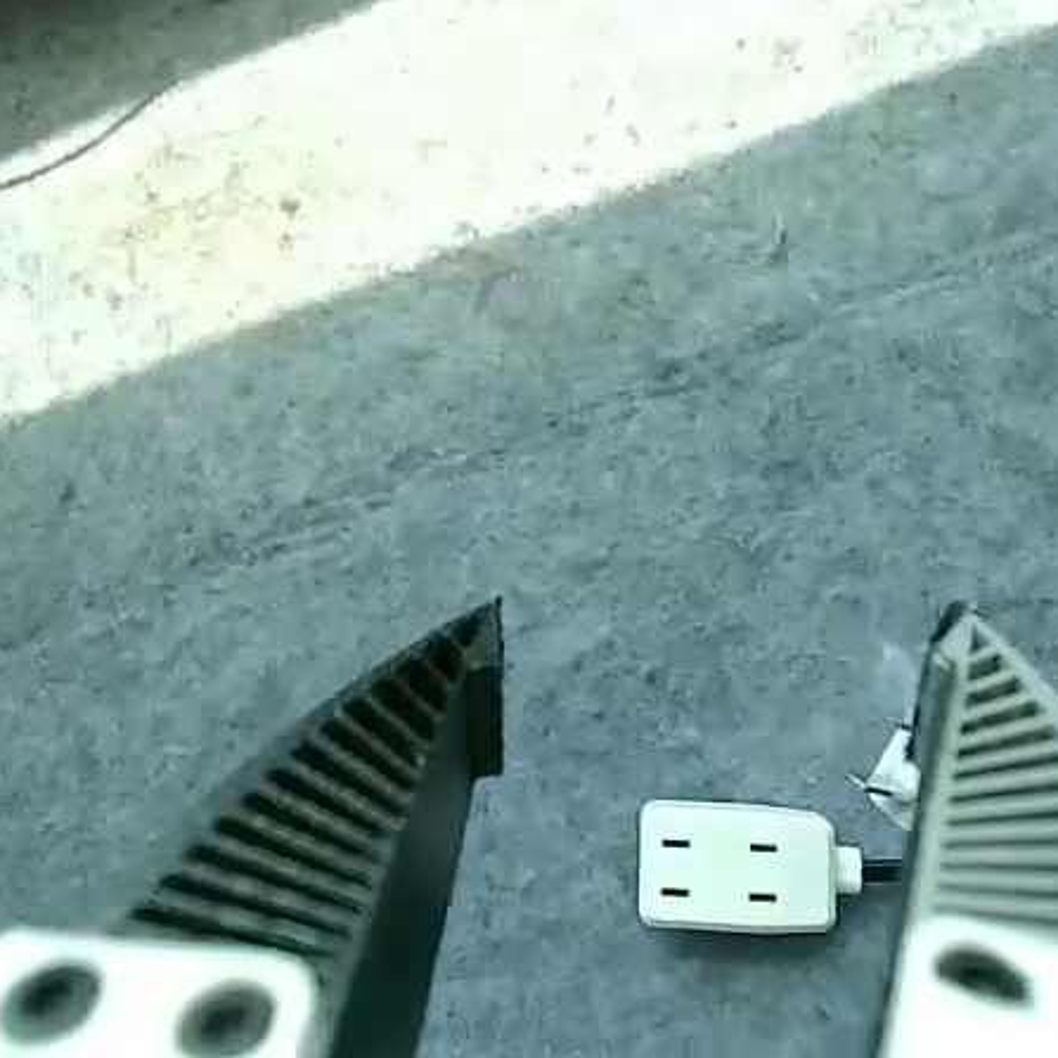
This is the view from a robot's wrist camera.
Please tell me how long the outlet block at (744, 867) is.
At its longest, the outlet block at (744, 867) measures roughly 5.6 centimetres.

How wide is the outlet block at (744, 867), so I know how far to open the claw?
The width of the outlet block at (744, 867) is 3.0 centimetres.

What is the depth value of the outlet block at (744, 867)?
The outlet block at (744, 867) appears at a camera distance of 26.4 centimetres.

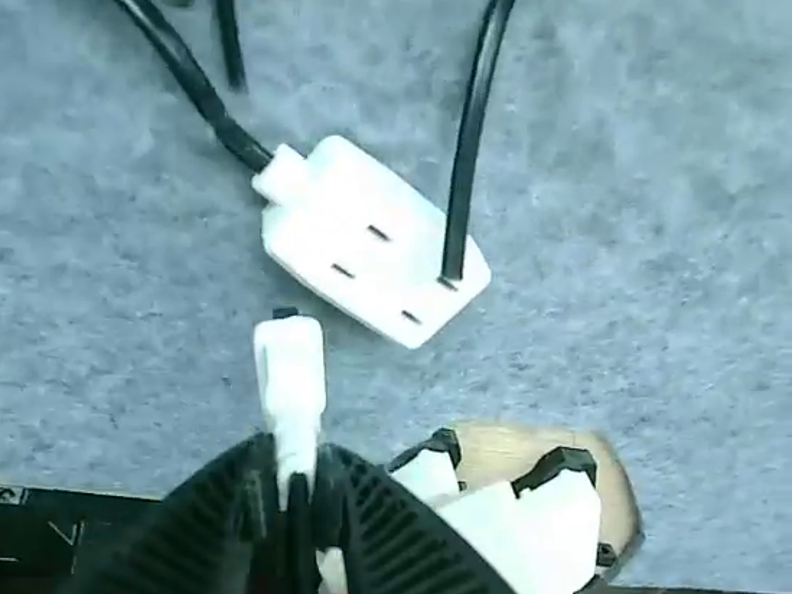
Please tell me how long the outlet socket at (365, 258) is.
At its longest, the outlet socket at (365, 258) measures roughly 5.5 centimetres.

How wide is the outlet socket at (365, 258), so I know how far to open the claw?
The width of the outlet socket at (365, 258) is 3.2 centimetres.

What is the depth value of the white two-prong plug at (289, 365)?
The white two-prong plug at (289, 365) appears at a camera distance of 13.8 centimetres.

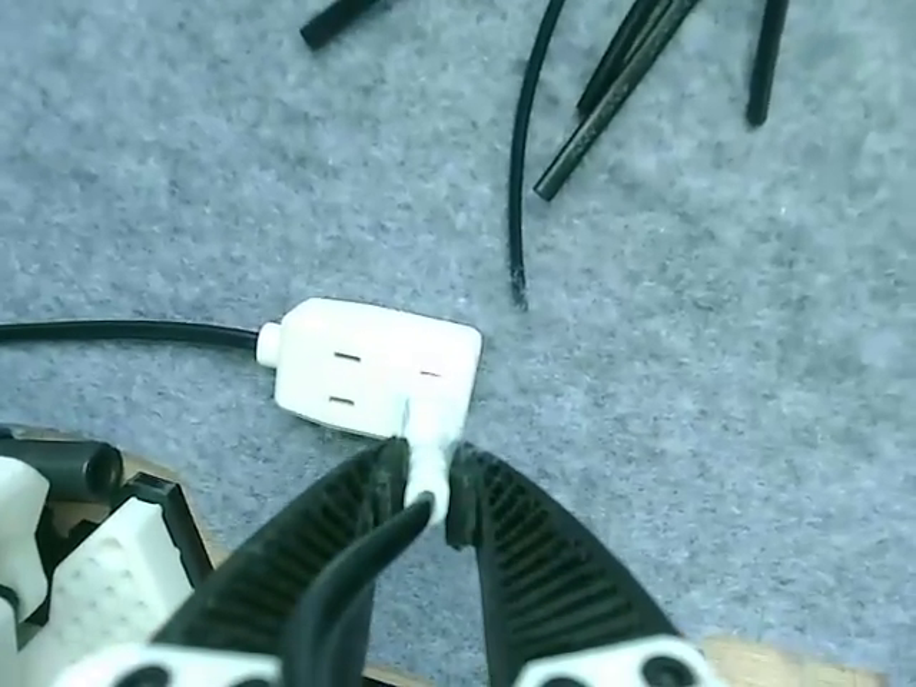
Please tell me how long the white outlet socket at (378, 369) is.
At its longest, the white outlet socket at (378, 369) measures roughly 5.7 centimetres.

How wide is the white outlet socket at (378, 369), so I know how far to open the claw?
The width of the white outlet socket at (378, 369) is 3.3 centimetres.

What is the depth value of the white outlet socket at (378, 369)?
The white outlet socket at (378, 369) appears at a camera distance of 16.1 centimetres.

